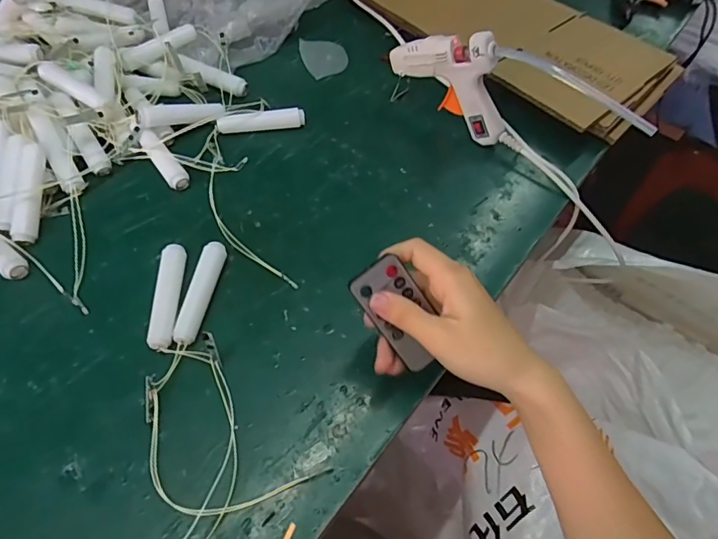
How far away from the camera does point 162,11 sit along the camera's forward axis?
0.584 meters

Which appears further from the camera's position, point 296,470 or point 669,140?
point 669,140

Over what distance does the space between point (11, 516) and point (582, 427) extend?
36.3 cm

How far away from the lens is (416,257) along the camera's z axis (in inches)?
12.71

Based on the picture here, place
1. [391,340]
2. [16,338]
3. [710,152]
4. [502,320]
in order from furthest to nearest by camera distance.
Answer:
[710,152], [16,338], [391,340], [502,320]

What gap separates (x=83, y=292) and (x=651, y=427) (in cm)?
61.3

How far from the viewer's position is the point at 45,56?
51.8cm

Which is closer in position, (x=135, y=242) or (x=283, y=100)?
(x=135, y=242)

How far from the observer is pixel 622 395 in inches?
24.26

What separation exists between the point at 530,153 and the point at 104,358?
443mm

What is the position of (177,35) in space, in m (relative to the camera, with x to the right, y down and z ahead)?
(-0.204, -0.263, 0.548)

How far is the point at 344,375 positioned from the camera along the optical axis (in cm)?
37.3

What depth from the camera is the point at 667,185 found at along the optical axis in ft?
4.672

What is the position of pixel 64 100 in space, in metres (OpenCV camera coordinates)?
(-0.290, -0.166, 0.480)

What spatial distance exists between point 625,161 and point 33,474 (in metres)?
1.659

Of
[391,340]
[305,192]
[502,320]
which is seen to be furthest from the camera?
[305,192]

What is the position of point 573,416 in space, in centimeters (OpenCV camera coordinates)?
(13.0, 8.9, 29.6)

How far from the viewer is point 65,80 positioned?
1.565ft

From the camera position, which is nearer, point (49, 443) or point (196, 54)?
point (49, 443)

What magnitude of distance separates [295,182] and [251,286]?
0.412ft

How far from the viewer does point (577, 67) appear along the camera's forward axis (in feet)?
1.931

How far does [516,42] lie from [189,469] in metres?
0.609

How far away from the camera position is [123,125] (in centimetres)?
48.4
